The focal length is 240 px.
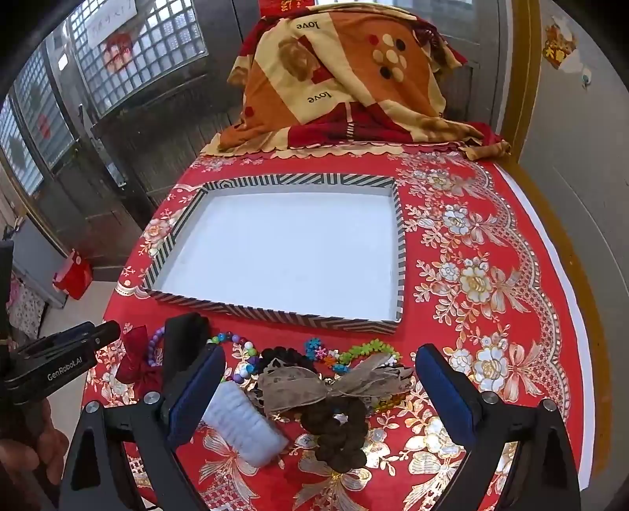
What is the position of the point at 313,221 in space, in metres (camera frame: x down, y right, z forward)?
(-0.081, -0.005, 0.336)

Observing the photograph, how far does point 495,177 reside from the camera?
1.204 feet

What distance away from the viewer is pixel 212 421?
0.573ft

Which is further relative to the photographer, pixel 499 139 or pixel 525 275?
pixel 499 139

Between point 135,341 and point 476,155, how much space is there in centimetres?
68.8

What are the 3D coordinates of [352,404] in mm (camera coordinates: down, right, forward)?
(105, 30, 182)

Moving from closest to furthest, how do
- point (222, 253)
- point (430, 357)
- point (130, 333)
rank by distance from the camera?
point (430, 357)
point (130, 333)
point (222, 253)

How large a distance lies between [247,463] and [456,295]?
0.925 feet

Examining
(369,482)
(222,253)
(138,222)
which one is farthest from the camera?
(138,222)

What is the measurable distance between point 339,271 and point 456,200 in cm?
24.4

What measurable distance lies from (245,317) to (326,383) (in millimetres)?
119

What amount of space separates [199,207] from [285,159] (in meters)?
0.205

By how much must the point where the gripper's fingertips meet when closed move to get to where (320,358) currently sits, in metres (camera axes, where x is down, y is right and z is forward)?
(0.040, 0.002, 0.093)

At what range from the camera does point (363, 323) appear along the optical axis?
0.708ft

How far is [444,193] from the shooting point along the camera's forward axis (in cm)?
34.9

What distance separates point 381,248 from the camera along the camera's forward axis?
0.296 meters

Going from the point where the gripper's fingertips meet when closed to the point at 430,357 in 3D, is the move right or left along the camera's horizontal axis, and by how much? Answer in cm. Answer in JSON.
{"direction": "right", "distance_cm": 4.6}

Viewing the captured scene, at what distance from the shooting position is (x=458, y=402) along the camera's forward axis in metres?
0.064

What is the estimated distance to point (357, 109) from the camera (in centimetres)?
46.9

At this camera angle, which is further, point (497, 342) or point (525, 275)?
point (525, 275)

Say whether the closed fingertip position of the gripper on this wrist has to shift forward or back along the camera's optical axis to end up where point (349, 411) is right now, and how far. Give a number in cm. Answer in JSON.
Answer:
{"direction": "forward", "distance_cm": 5.2}

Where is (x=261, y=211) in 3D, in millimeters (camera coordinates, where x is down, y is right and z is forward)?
(-106, -87, 365)

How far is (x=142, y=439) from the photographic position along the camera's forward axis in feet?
0.146

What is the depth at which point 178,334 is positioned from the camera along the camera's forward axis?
0.743 ft

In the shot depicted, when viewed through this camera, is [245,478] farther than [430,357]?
Yes

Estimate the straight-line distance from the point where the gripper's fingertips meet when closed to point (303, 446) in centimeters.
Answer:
13.4

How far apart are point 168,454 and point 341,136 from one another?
0.558m
